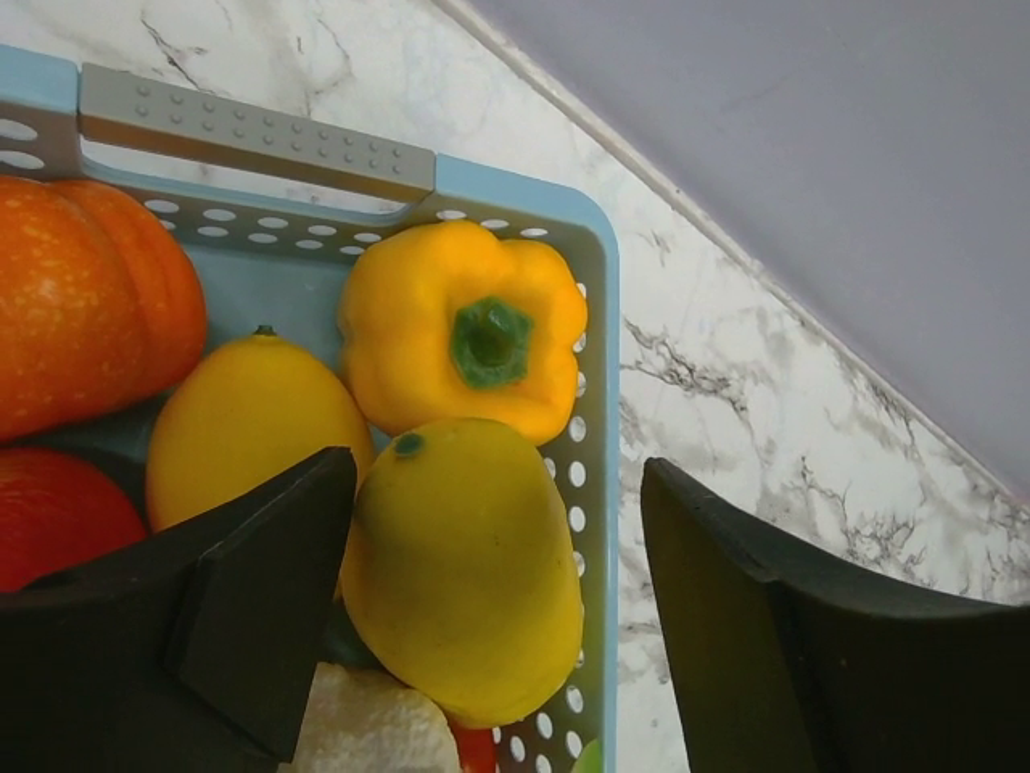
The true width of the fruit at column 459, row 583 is 2.1 inches.
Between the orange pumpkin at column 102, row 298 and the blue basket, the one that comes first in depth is the orange pumpkin.
